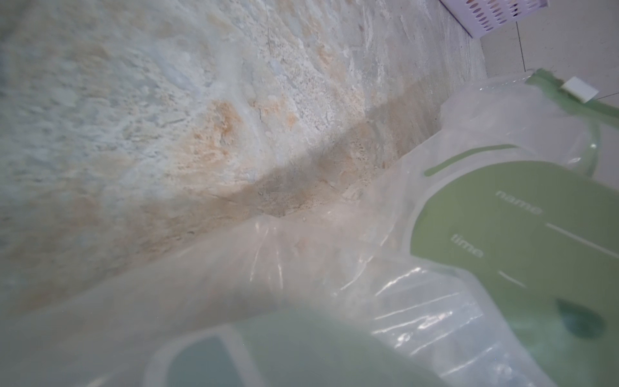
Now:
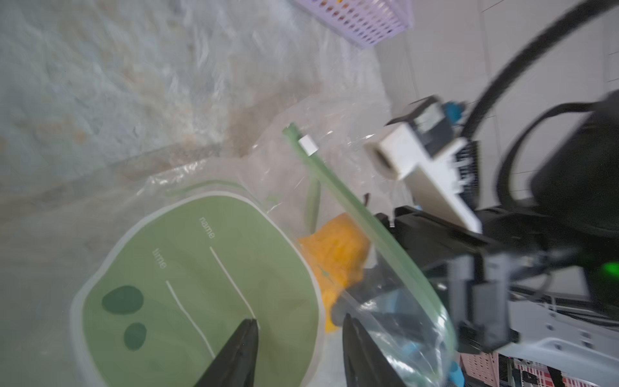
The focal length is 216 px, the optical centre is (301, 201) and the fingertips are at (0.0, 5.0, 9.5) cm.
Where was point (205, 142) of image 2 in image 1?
[374, 133]
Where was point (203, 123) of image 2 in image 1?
[371, 112]
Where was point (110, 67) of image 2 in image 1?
[309, 45]
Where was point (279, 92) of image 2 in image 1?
[420, 81]
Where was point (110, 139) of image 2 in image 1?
[311, 124]
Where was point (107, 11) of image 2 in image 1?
out of view
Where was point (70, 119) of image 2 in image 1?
[284, 100]
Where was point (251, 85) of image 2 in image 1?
[401, 72]
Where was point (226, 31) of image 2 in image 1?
[384, 11]
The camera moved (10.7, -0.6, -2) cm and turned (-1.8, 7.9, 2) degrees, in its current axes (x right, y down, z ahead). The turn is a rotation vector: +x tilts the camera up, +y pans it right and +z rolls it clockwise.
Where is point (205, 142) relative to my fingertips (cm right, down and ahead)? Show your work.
Match in image 1: (374, 133)
Lens distortion: small
Corrected for the turn = (374, 133) rotated by (1.8, -7.9, -2) degrees = (340, 126)
Shift in x = 340 - 205 = 135 px
Pixels from centre = 340 - 301 = 39 px
Depth = (focal length * move right - pixels from centre * move ahead) / shift = (216 * 10.7 - 39 * (-2)) / 135 = (2311.2 - (-78)) / 135 = 2389.2 / 135 = 17.7 cm
Right of the camera: about -7.8 cm
Down from the camera: about -4.6 cm
From the fingertips = (right, down, depth) - fingertips = (-7.8, -4.6, 17.7) - (0.0, 5.0, 9.5) = (-7.8, -9.6, 8.2) cm
Between the fingers? no
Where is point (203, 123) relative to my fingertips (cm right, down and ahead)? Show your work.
Match in image 1: (371, 112)
Lens distortion: small
Corrected for the turn = (371, 112) rotated by (1.8, -7.9, -2) degrees = (337, 105)
Shift in x = 337 - 203 = 134 px
Pixels from centre = 337 - 301 = 36 px
Depth = (focal length * move right - pixels from centre * move ahead) / shift = (216 * 10.7 - 36 * (-2)) / 134 = (2311.2 - (-72)) / 134 = 2383.2 / 134 = 17.8 cm
Right of the camera: about -8.1 cm
Down from the camera: about -6.1 cm
From the fingertips = (right, down, depth) - fingertips = (-8.1, -6.1, 17.8) - (0.0, 5.0, 9.5) = (-8.1, -11.1, 8.3) cm
Between the fingers? no
